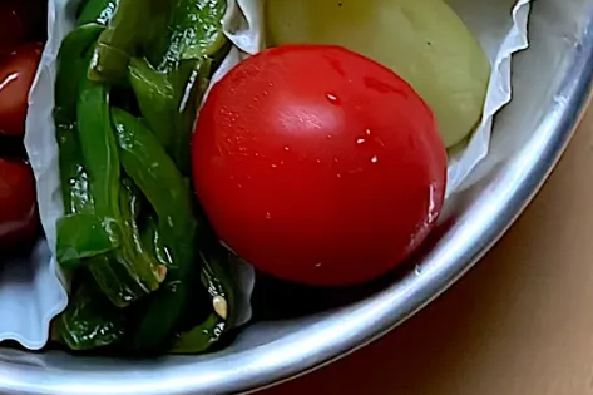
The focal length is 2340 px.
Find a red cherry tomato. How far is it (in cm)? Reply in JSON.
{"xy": [317, 164], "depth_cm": 26.9}
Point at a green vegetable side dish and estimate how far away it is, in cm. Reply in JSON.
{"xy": [136, 129], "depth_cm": 28.3}
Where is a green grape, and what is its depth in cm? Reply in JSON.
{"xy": [393, 39], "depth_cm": 28.5}
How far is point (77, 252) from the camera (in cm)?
27.8
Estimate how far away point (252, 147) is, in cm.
27.2
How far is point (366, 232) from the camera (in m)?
0.270
